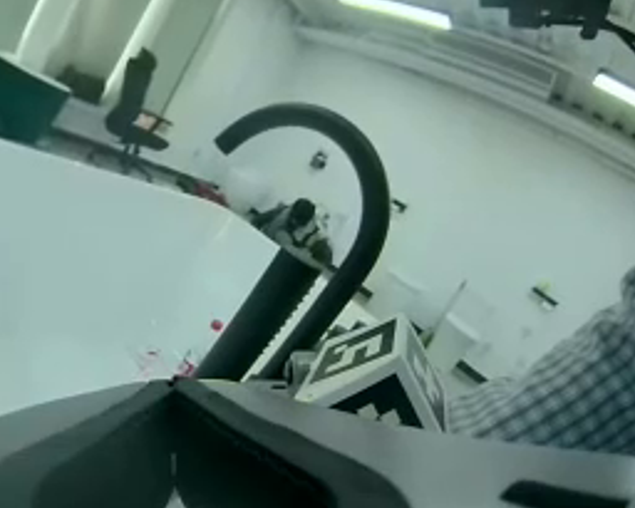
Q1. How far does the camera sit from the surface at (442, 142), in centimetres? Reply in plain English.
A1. The surface at (442, 142) is at a depth of 443.9 centimetres.

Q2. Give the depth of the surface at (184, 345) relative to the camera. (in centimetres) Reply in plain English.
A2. The z-distance from the camera to the surface at (184, 345) is 122.8 centimetres.

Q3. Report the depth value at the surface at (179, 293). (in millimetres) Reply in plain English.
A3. The range from the camera to the surface at (179, 293) is 1257 millimetres.

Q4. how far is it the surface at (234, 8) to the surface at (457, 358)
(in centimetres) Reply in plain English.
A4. A straight line from the surface at (234, 8) to the surface at (457, 358) would be 442.3 centimetres long.

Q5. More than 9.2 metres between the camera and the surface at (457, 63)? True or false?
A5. False.

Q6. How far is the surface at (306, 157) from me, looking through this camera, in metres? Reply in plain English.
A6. The estimated depth of the surface at (306, 157) from the camera is 5.008 metres.

